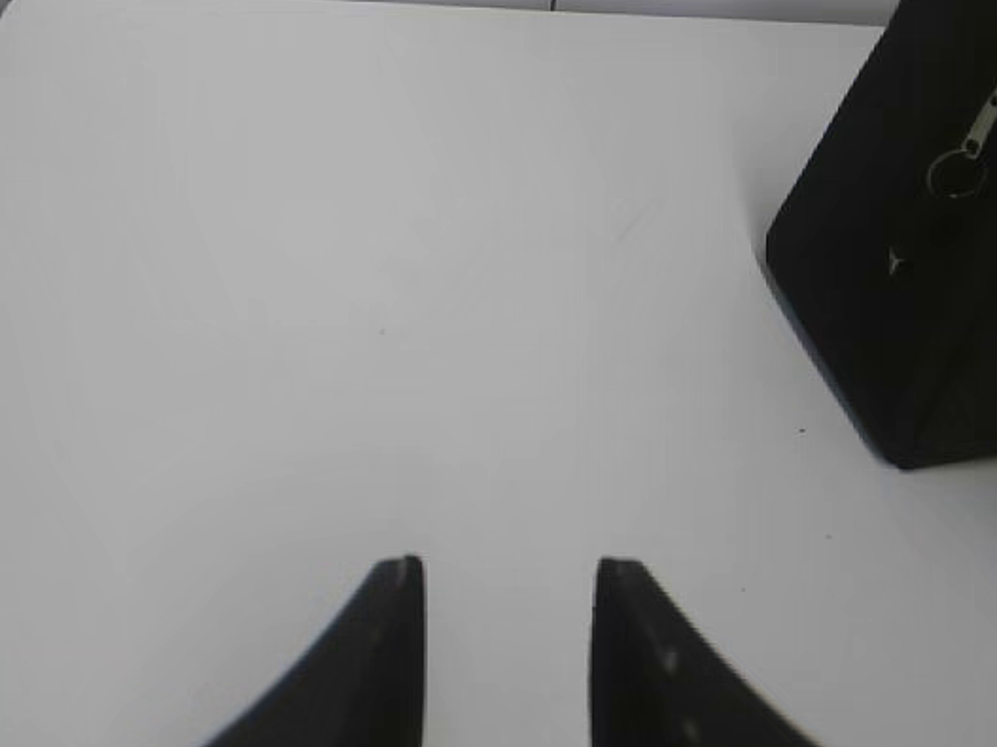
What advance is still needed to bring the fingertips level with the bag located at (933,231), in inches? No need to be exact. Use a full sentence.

Only counting the approach direction, the bag located at (933,231) is forward of the fingertip plane by 10 in.

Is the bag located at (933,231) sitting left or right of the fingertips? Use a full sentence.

For alignment with the bag located at (933,231), the direction of travel is right.

